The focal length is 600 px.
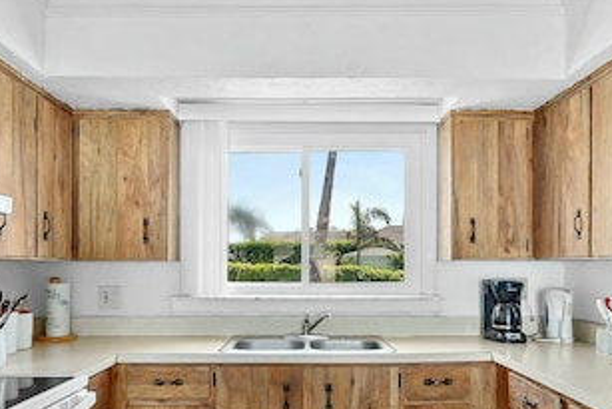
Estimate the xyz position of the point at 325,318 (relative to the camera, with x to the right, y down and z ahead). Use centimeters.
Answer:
(11, 62, 316)

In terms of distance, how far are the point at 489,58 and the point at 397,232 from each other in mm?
1121

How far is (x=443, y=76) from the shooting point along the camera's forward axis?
2.63 metres

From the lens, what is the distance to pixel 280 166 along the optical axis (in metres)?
3.44

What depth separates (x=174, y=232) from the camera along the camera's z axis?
3.22 metres

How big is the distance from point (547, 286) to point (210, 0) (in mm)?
2254

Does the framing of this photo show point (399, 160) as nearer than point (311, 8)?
No

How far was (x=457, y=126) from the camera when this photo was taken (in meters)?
3.08

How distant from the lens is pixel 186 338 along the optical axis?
316cm

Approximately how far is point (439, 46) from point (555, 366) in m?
1.41

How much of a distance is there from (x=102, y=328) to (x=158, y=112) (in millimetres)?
1196

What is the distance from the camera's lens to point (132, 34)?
2.66m

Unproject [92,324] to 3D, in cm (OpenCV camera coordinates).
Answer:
(-116, 66, 322)

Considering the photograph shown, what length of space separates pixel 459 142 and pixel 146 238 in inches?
65.7

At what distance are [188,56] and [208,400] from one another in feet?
4.93

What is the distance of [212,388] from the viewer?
2.61 meters

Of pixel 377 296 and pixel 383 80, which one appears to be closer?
pixel 383 80

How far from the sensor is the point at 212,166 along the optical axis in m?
3.30

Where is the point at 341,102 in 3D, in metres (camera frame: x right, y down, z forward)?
(0.19, -0.53, 3.26)

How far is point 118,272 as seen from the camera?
329cm

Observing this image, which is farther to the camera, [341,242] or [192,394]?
[341,242]
